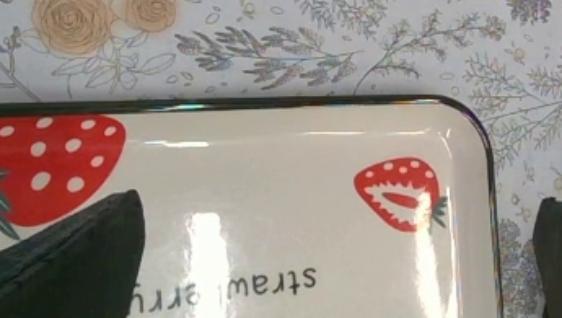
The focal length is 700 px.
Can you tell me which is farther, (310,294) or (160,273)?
(310,294)

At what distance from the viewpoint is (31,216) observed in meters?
0.360

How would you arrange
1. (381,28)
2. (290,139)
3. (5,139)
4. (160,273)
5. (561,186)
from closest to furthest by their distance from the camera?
(5,139) < (160,273) < (290,139) < (381,28) < (561,186)

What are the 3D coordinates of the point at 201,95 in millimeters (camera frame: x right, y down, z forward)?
(-43, -36, 396)

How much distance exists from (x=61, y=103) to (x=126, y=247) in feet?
0.757

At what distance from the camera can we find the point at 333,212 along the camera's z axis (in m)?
0.417

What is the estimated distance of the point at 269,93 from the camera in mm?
410

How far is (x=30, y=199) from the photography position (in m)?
0.360

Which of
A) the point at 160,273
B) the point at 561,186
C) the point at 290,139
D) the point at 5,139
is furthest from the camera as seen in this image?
the point at 561,186

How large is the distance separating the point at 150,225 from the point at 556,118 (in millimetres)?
292

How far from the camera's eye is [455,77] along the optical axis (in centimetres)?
45.6

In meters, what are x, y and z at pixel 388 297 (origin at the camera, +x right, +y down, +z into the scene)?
(0.067, 0.085, 0.429)

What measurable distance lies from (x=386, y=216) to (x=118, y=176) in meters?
0.162

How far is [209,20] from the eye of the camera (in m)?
0.398

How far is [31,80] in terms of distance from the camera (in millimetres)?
365

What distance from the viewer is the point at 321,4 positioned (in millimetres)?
423

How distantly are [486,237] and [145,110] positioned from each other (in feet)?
0.749

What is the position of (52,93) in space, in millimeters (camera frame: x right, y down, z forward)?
(-115, -34, 369)

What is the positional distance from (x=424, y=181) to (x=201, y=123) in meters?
0.148

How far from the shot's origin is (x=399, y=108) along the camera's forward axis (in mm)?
429

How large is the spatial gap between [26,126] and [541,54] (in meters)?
0.340

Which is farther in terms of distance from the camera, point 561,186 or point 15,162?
point 561,186
